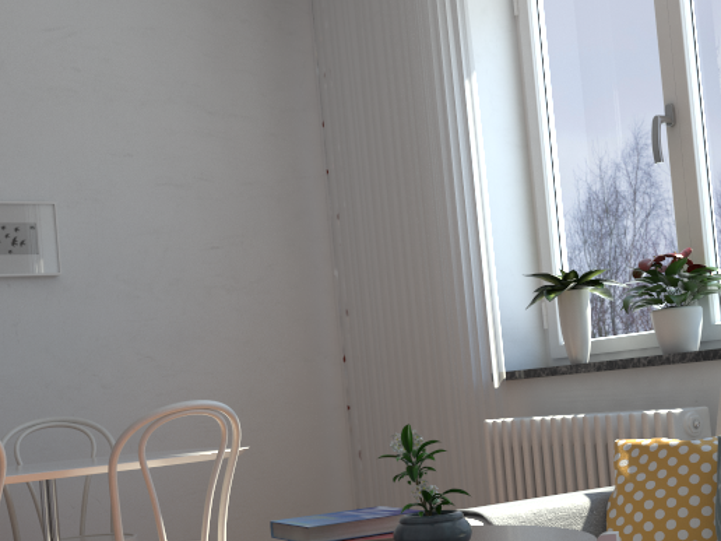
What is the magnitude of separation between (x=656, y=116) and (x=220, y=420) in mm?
1641

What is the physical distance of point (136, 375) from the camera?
4.77 metres

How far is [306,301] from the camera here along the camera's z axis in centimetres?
520

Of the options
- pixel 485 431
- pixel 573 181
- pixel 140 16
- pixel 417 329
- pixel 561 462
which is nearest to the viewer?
pixel 561 462

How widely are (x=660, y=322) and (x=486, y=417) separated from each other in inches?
32.1

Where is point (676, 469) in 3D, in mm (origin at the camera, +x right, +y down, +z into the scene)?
(699, 438, 2687)

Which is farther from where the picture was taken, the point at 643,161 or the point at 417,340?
the point at 417,340

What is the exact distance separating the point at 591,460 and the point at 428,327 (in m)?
1.10

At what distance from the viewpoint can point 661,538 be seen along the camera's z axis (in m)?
2.61

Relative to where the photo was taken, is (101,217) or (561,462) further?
(101,217)

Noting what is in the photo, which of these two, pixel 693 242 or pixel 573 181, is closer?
pixel 693 242

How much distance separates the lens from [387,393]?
4.77 m

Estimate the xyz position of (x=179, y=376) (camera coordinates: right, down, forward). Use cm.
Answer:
(-71, 42, 487)

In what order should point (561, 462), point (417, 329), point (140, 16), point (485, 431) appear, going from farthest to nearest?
point (140, 16)
point (417, 329)
point (485, 431)
point (561, 462)

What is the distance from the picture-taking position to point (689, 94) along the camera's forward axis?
3.80 meters

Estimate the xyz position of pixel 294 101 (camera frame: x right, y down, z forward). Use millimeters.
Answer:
(-277, -708, 5294)

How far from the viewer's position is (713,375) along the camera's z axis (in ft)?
11.3

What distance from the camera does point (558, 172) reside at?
173 inches

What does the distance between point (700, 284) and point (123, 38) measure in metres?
2.50

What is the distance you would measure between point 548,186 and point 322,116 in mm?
1314

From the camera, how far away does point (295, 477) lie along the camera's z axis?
506cm

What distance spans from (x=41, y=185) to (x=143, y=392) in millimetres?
860

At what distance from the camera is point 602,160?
4.19 meters
